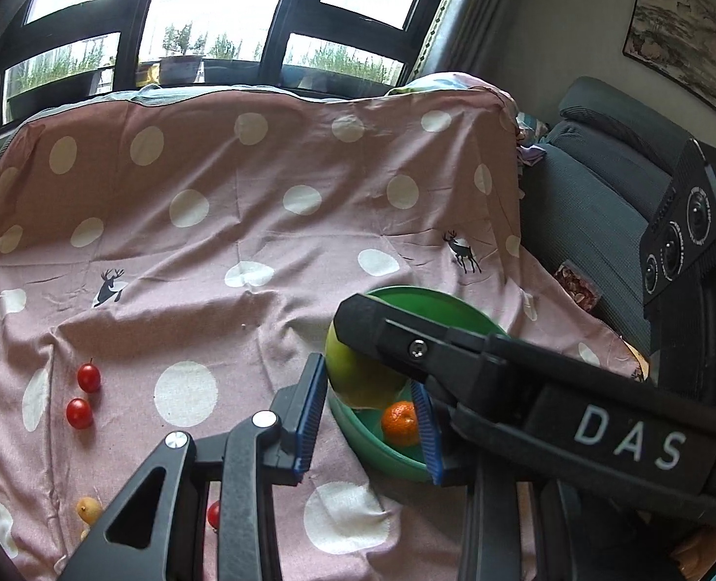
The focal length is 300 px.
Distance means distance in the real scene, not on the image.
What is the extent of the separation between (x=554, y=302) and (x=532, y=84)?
967mm

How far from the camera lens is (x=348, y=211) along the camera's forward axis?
528 mm

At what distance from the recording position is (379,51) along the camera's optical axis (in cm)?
99.8

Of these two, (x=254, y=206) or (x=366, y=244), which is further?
(x=366, y=244)

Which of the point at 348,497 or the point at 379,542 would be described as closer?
the point at 379,542

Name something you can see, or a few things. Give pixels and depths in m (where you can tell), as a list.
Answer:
- small yellow fruit (88, 509)
- grey sofa (596, 202): 0.575 m
- bowl (371, 450): 0.191 m

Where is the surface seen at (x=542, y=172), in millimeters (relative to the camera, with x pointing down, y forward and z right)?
(-330, 674, 509)

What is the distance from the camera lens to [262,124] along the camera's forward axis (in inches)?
18.79

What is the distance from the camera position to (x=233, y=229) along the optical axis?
16.18 inches

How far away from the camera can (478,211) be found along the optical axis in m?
0.57

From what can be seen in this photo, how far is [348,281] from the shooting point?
414 millimetres

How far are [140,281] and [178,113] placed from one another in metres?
0.33

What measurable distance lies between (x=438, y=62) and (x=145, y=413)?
4.297 ft

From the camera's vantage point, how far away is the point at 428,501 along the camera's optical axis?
0.20 meters

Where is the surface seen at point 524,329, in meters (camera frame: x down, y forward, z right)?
(0.068, 0.460, 0.285)

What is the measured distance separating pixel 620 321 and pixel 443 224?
1.533 feet

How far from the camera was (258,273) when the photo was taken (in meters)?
0.38

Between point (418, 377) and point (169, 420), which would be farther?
point (169, 420)
